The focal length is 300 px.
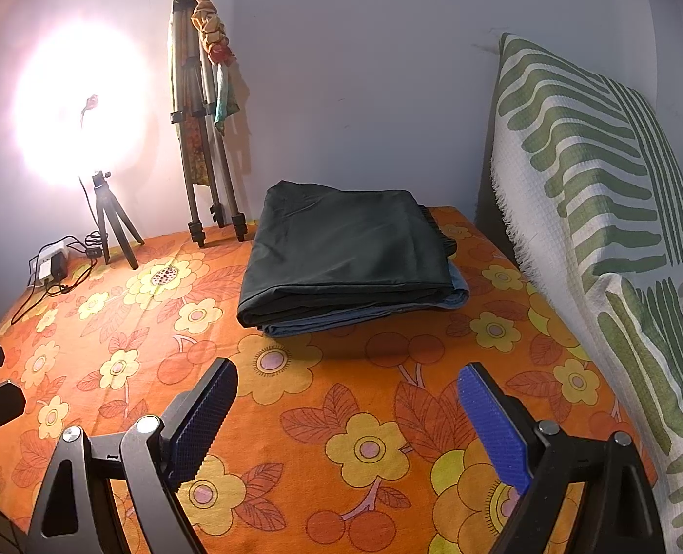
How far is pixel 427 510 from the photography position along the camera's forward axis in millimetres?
173

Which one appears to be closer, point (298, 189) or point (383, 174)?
point (298, 189)

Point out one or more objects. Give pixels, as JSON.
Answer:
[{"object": "green striped pillow", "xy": [602, 227]}]

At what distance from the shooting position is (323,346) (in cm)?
32.3

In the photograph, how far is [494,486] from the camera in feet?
0.59

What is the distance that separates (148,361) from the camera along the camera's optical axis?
302 millimetres

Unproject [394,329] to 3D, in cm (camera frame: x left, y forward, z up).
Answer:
(-6.1, 34.0, -6.1)

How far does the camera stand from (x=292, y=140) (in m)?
0.54

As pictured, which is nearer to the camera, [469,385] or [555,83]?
[469,385]

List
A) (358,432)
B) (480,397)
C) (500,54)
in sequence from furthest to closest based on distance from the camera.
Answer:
1. (500,54)
2. (358,432)
3. (480,397)

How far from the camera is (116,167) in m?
0.49

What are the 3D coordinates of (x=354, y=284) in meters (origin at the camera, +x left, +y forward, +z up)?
(-0.013, 0.303, -0.008)

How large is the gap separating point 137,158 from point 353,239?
50.0 centimetres

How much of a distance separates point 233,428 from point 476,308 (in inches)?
12.47

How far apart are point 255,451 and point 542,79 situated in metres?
0.68

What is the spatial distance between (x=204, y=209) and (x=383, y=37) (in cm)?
50.3

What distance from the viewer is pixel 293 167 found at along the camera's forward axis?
566mm

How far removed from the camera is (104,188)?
1.396ft
